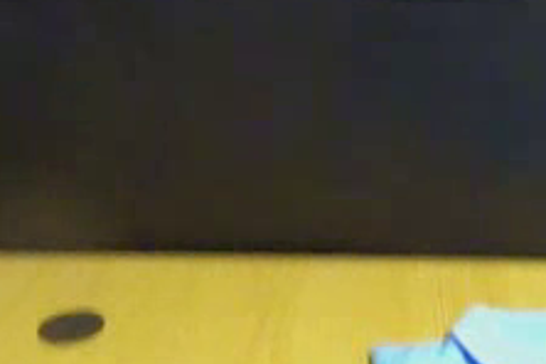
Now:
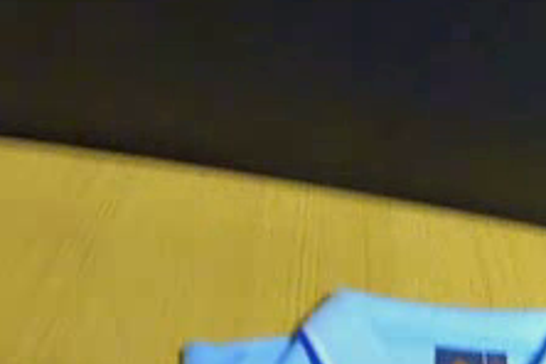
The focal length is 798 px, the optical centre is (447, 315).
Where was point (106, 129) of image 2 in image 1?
[283, 228]
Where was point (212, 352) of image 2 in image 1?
[390, 349]
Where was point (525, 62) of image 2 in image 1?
out of view
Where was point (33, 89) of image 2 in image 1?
[225, 203]
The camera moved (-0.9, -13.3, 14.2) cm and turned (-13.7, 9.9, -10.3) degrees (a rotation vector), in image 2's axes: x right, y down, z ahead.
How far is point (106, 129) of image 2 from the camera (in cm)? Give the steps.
Match in image 1: (283, 228)
Lens distortion: too large to triangulate
Depth by eye ≈ 42.3 cm
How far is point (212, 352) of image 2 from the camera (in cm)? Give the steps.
Match in image 1: (390, 349)
Lens distortion: too large to triangulate
Depth by eye ≈ 36.1 cm
